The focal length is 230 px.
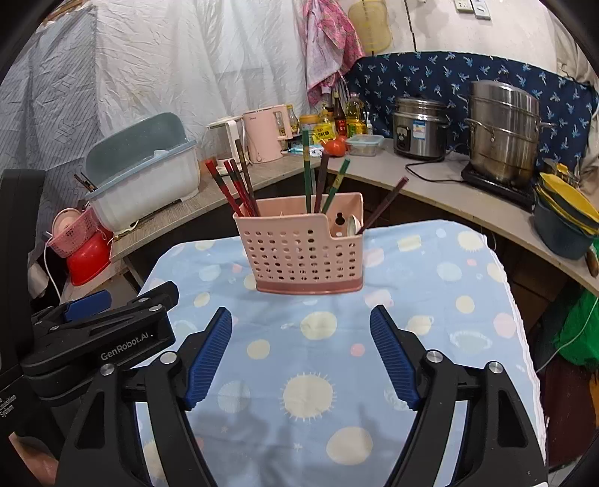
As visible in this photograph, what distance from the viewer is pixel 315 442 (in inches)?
7.79

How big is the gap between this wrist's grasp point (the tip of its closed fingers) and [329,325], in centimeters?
21.2

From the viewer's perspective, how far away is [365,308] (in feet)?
1.099

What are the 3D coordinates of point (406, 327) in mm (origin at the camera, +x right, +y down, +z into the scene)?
(148, 106, 294)

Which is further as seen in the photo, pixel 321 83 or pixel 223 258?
pixel 321 83

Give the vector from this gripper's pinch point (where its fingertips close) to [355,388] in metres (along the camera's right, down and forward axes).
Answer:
(0.065, 0.131, 0.116)

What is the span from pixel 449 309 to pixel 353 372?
0.571 ft

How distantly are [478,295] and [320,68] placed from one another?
1.300 metres

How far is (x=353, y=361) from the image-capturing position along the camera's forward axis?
0.275 metres

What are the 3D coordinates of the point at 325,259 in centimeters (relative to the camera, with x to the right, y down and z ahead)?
(3.5, 1.0, 34.1)

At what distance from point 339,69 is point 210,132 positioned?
83.4 centimetres

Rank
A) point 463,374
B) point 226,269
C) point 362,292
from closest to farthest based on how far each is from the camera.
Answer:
point 463,374 → point 362,292 → point 226,269

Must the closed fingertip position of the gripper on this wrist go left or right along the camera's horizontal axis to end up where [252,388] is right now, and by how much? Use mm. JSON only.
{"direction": "left", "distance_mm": 66}

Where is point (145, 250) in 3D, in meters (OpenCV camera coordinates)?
(-0.472, -0.004, 0.592)

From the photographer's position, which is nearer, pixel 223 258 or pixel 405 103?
pixel 223 258

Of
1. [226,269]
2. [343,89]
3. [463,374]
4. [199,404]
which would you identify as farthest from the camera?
[343,89]

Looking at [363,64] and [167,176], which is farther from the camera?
[363,64]

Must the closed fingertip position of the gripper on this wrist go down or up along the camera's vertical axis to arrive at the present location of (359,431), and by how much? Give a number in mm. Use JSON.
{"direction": "down", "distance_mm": 167}

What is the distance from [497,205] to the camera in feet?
1.620

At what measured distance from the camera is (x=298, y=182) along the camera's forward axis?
36.46 inches

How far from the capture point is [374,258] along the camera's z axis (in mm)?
418

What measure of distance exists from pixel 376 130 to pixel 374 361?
1.373 m

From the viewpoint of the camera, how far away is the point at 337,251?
1.085 ft

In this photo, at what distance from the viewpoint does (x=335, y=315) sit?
336 millimetres

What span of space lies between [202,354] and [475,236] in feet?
1.682

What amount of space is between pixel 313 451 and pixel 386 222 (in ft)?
2.728

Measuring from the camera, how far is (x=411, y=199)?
2.218 feet
